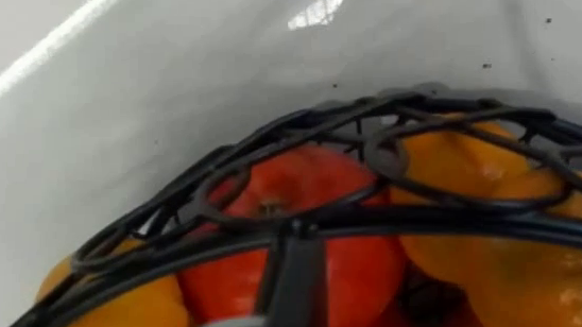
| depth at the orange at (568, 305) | 20.7 centimetres |
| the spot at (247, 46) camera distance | 26.9 centimetres |
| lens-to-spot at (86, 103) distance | 29.4 centimetres |
